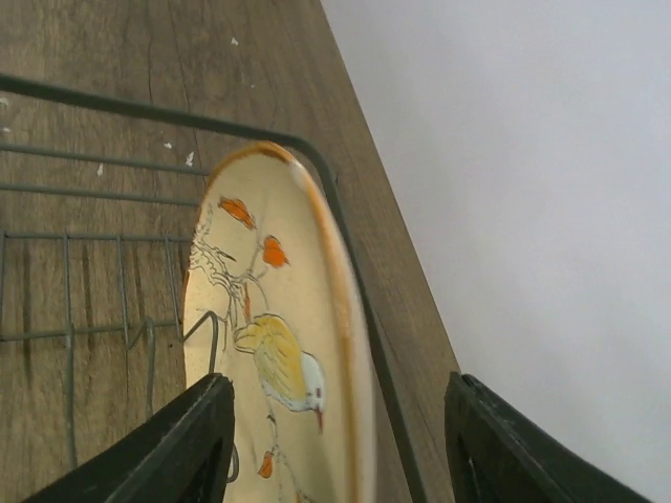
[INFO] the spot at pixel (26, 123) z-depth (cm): 28.1
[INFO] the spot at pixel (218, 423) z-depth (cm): 8.5
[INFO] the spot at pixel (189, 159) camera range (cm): 34.3
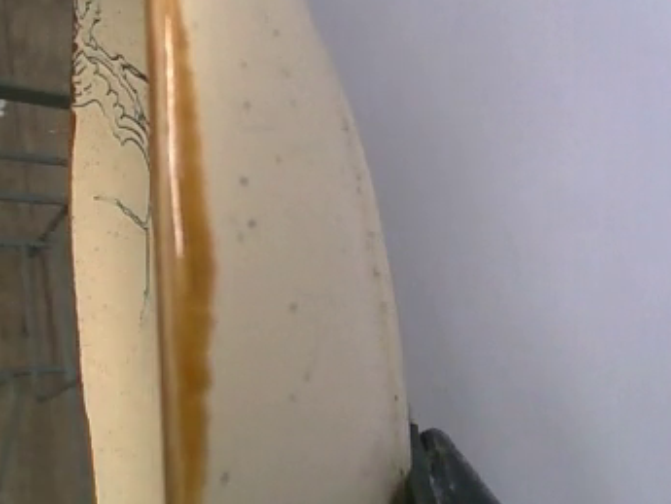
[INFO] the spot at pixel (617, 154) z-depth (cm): 38.7
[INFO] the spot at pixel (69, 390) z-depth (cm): 36.0
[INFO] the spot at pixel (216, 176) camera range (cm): 6.3
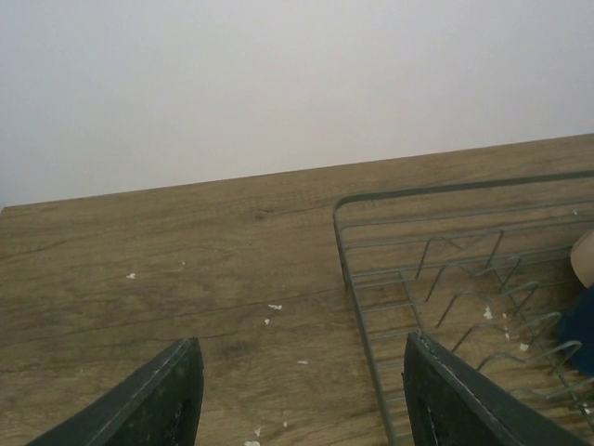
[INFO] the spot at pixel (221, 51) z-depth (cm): 42.9
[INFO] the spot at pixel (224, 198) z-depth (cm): 53.5
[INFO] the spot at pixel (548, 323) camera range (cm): 38.1
